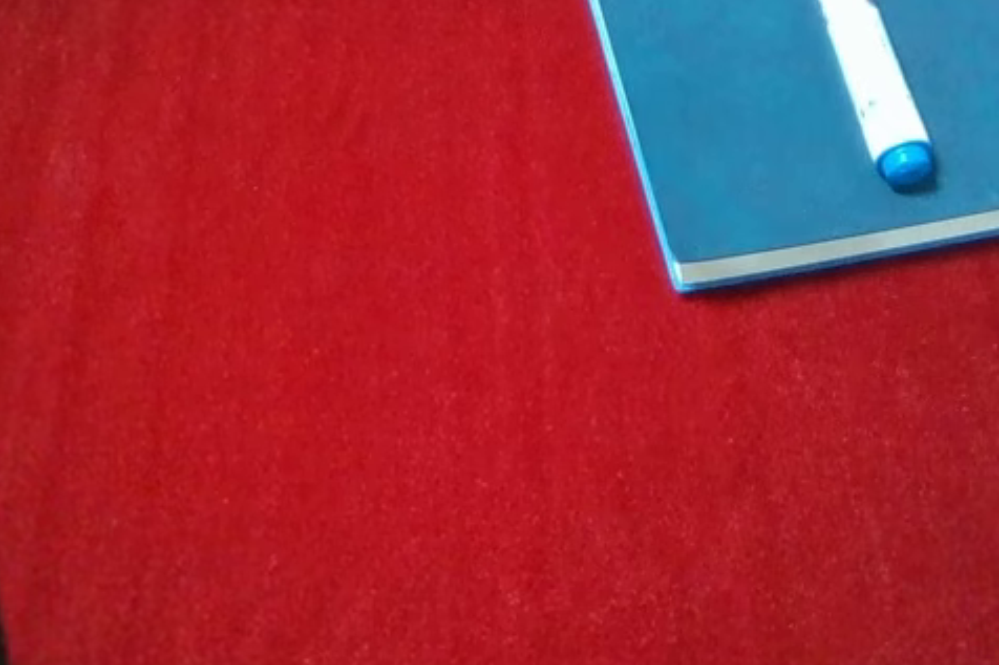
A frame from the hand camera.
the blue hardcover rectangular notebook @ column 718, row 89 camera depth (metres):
0.405
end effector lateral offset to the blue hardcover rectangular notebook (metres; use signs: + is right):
0.075
